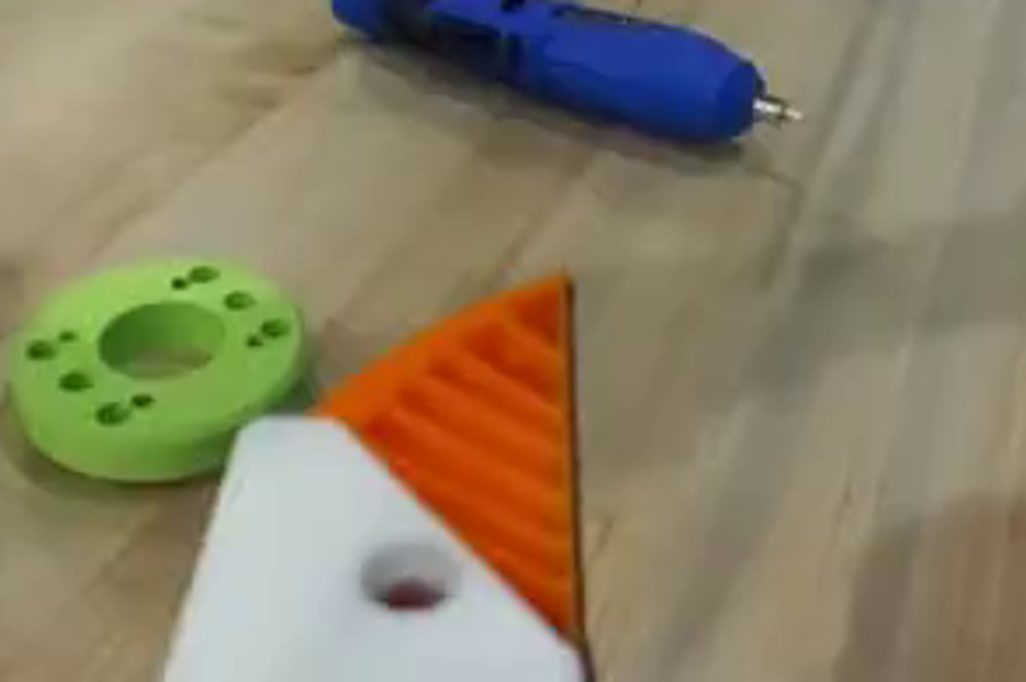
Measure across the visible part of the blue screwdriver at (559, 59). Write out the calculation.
Physical size: about 4.8 cm
Endpoints: (547, 104), (577, 0)
Size in the image = sqrt((577 - 547)^2 + (104 - 0)^2) = 108 px
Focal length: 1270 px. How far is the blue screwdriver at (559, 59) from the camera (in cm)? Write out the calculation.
Depth = focal length * physical size / size in the image = 1270 * 4.8 / 108 = 56.4 cm
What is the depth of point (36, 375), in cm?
37.9
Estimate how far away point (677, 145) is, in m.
0.555
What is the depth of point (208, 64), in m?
0.582
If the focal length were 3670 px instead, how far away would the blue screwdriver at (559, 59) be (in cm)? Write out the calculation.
Depth = focal length * physical size / size in the image = 3670 * 4.8 / 108 = 163.1 cm
